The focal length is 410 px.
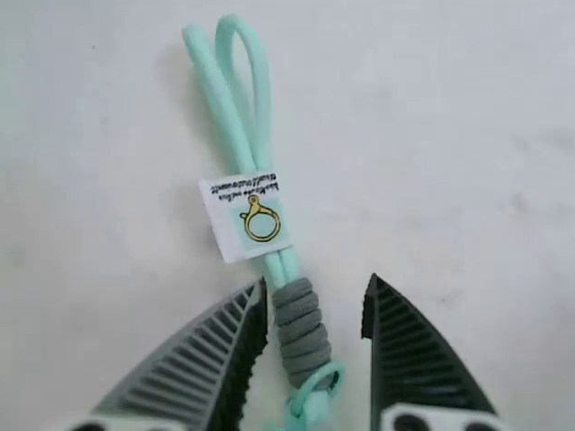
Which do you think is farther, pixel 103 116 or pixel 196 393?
pixel 103 116

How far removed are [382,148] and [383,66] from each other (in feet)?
0.103

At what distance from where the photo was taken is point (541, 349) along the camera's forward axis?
14.9 cm

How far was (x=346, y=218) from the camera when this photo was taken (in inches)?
6.11

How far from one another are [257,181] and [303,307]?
4.7cm

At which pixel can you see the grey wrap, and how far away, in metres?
(298, 323), 0.140 metres

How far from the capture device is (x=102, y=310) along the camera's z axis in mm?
161

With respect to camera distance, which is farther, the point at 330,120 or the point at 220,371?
the point at 330,120

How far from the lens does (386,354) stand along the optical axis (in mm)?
96

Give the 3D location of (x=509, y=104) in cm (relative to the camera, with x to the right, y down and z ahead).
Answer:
(8.2, -4.1, 15.3)

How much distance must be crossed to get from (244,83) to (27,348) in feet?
0.437

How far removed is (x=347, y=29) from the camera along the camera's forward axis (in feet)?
0.519

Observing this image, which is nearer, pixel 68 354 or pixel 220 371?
pixel 220 371

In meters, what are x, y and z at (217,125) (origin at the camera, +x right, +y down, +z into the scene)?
(-0.027, -0.034, 0.158)

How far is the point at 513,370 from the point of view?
149mm

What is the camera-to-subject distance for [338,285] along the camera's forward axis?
154 mm

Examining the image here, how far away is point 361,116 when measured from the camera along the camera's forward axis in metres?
0.156

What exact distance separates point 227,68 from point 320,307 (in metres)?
0.097
